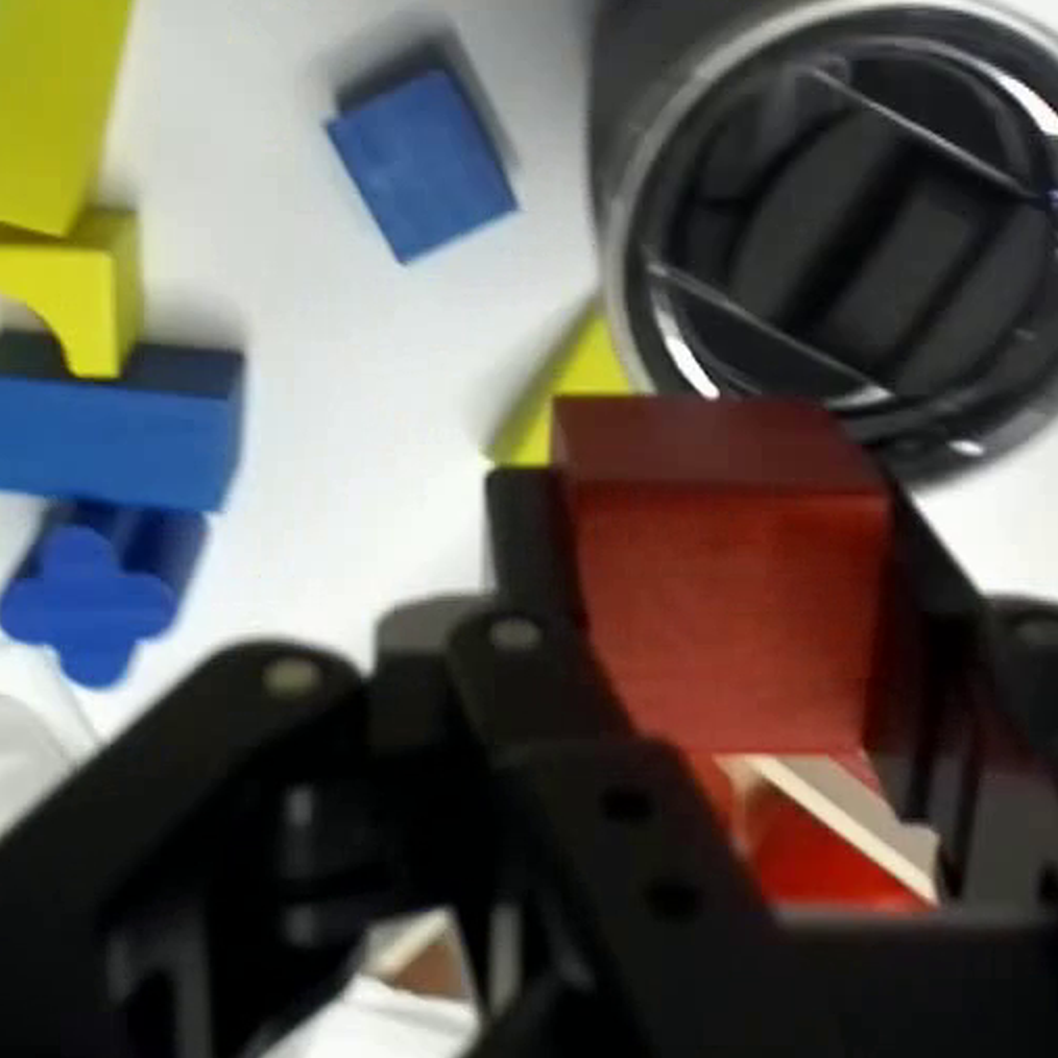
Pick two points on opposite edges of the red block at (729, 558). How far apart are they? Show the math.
Actual span: about 3.8 cm
Edge pixels: (720, 756), (737, 403)
Span in the image = sqrt((737 - 720)^2 + (756 - 403)^2) = 353 px
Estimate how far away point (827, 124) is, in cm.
20.7
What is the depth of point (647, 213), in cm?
20.8
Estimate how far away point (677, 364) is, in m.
0.22
